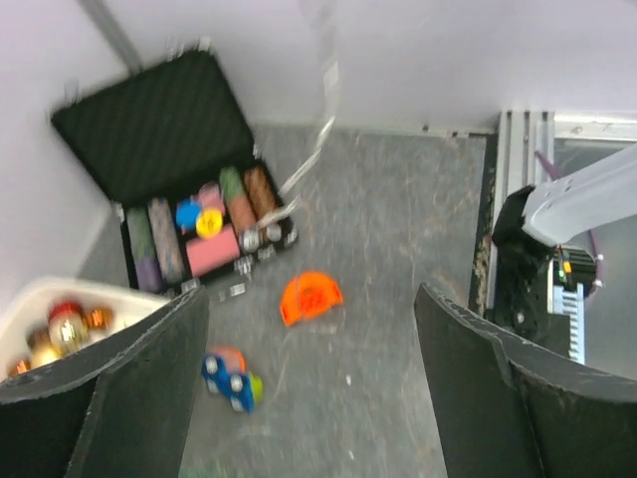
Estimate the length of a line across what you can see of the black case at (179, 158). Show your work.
Actual size ~ 29.5 cm
Edge pixels: (105, 194), (248, 126)
Apparent size = sqrt((248 - 105)**2 + (194 - 126)**2) = 158 px
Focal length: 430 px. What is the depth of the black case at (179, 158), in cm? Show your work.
Distance = focal length * actual size / apparent size = 430 * 29.5 / 158 = 80.3 cm
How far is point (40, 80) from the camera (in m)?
0.71
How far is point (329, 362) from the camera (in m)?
0.64
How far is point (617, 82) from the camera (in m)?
0.68
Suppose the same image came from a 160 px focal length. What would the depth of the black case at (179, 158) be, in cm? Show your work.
Distance = focal length * actual size / apparent size = 160 * 29.5 / 158 = 29.9 cm
